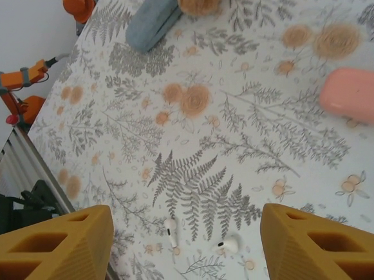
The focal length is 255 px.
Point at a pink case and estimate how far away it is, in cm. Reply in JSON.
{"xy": [355, 94], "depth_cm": 22.1}
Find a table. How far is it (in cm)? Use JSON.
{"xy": [236, 131], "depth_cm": 29.7}
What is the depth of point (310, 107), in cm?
25.9
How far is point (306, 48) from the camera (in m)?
0.276
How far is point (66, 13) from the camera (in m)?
0.595
